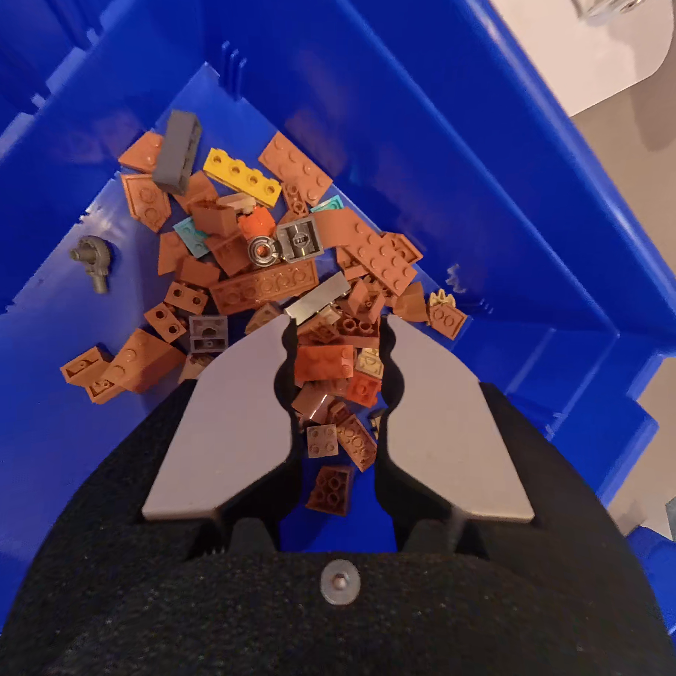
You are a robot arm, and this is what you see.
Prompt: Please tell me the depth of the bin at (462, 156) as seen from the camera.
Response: 4.4 inches.

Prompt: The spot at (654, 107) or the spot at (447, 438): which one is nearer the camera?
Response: The spot at (447, 438).

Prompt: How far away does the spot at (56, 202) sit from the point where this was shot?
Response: 4.9 inches.

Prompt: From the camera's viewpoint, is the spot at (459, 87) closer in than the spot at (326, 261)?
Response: Yep.

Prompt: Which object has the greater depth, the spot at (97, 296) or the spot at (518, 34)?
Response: The spot at (518, 34).

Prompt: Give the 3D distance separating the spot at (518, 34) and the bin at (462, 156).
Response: 5.5 inches.

